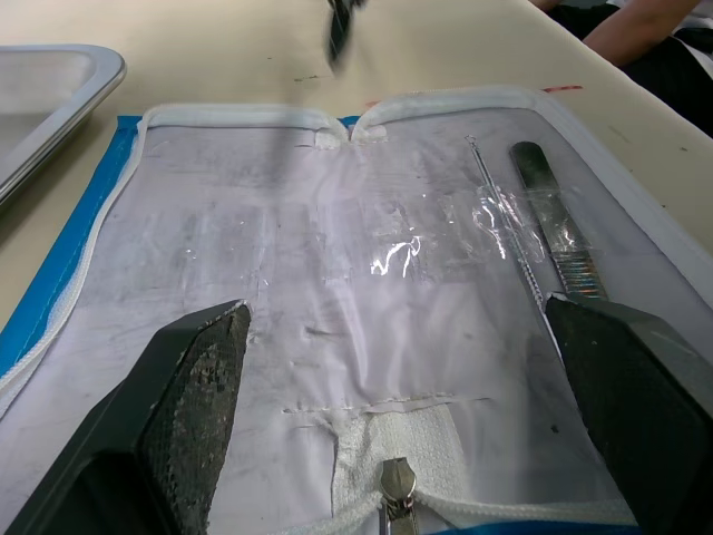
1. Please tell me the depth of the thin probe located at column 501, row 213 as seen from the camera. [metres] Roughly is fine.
Roughly 0.13 metres from the viewpoint.
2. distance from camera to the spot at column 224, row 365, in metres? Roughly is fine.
Close to 0.08 metres.
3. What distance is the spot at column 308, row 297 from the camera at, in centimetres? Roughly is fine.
I'd say 11 centimetres.
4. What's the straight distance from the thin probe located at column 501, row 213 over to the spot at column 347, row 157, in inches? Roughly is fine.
Somewhere around 2 inches.
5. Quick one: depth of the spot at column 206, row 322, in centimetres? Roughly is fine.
Somewhere near 8 centimetres.
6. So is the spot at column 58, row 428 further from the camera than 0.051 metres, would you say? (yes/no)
Yes
